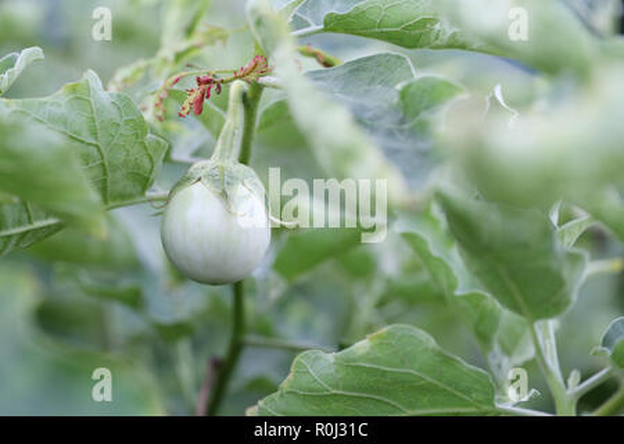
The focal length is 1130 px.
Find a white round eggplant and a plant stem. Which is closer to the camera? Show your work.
White round eggplant: pixel (215, 232), depth: about 44.2 cm
Plant stem: pixel (230, 350), depth: about 56.7 cm
Compare the depths: 44.2 < 56.7
Closer to the camera: white round eggplant
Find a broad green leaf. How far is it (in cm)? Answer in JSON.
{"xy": [390, 366], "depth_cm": 45.5}
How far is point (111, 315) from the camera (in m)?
0.746
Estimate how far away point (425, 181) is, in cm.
36.8
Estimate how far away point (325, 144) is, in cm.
34.0
